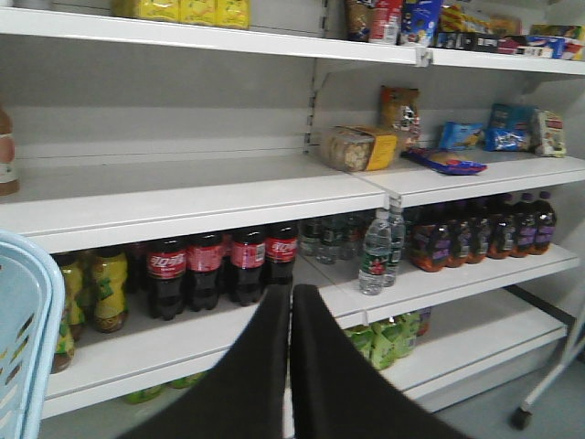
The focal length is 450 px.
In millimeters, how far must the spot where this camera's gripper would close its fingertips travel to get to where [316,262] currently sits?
1176

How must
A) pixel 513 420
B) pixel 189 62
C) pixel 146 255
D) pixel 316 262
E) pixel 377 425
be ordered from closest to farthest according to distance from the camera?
pixel 377 425, pixel 146 255, pixel 189 62, pixel 316 262, pixel 513 420

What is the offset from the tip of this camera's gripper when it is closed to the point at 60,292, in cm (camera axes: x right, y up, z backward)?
(-15.0, -2.7, -17.8)

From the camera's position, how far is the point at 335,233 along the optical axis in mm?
1264

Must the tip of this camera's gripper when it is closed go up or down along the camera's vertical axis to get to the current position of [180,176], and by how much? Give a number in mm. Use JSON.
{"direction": "up", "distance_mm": 90}

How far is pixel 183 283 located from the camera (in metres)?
0.977

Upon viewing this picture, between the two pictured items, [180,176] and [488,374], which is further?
[488,374]

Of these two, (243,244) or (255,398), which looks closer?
(255,398)

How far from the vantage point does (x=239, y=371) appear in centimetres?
7.6

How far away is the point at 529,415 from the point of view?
53.20 inches

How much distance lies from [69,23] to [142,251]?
0.512 m

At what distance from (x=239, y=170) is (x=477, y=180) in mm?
581

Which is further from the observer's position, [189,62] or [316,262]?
[316,262]

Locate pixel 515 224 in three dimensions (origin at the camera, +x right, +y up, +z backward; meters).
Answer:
(0.690, -0.059, -1.389)

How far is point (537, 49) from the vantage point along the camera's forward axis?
44.35 inches

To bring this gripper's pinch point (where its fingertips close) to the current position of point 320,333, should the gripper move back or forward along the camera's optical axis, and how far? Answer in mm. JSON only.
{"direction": "back", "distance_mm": 30}

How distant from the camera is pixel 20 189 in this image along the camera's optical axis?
0.802 metres

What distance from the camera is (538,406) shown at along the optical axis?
1454 mm

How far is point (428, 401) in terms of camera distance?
131.1 centimetres

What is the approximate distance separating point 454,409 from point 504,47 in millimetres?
1063

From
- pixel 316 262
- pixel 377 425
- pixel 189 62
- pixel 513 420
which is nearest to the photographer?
pixel 377 425

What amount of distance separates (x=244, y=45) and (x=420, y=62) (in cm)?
37.6

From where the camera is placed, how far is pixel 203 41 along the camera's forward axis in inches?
25.79

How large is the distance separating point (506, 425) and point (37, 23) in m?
1.540

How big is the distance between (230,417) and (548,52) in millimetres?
1327

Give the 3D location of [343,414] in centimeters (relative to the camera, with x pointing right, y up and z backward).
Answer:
(0.7, -2.9, -6.3)

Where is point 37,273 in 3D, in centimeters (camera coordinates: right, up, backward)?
(-17.0, -4.6, -30.7)
